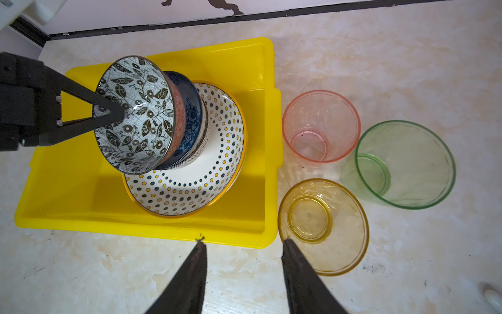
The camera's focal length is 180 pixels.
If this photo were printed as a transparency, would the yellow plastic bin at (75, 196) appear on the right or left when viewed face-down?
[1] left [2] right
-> 2
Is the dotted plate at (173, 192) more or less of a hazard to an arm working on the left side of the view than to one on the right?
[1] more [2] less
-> 1
